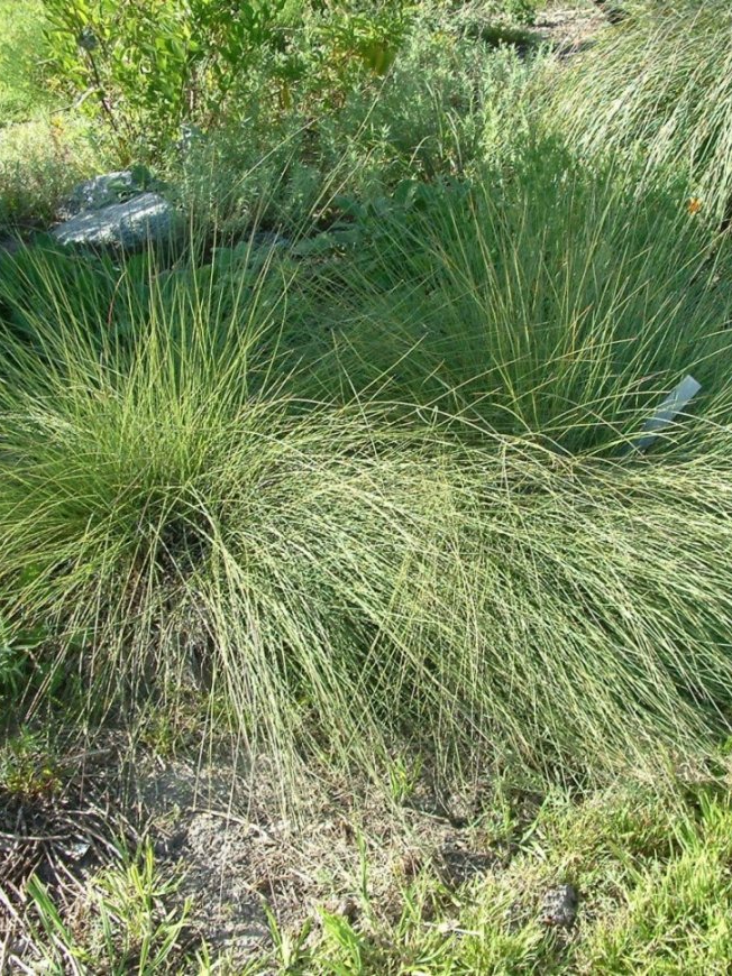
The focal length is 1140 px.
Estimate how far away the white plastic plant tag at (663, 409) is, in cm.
287.9
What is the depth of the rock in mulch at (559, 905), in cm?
233.2
